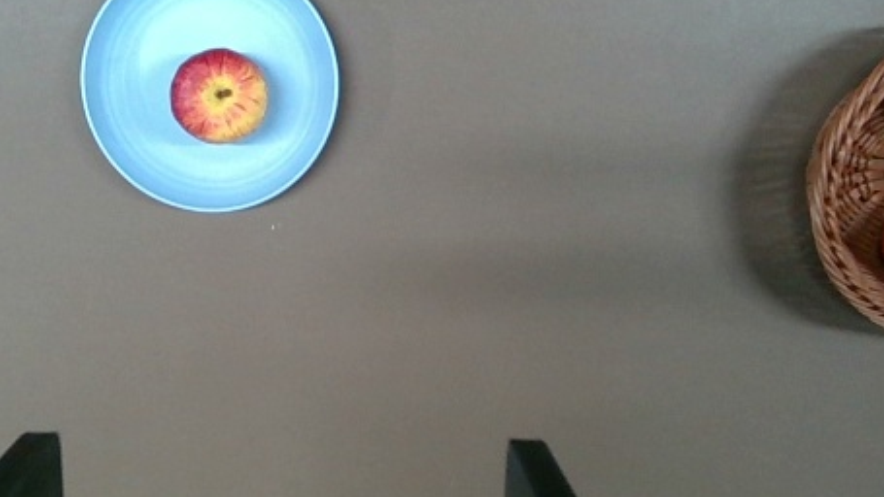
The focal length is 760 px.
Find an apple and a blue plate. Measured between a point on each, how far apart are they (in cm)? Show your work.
Apple: at (216, 84), depth ≈ 53.9 cm
Blue plate: at (191, 4), depth ≈ 58.7 cm
Offset across the image ≈ 7.5 cm
Depth offset = 58.7 − 53.9 = 4.8 cm
Distance = √(offset across the image² + depth offset²) = √(7.5² + 4.8²) = 8.9 cm
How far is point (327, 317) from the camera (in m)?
0.637
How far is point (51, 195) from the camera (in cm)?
62.2
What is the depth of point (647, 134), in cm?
60.3
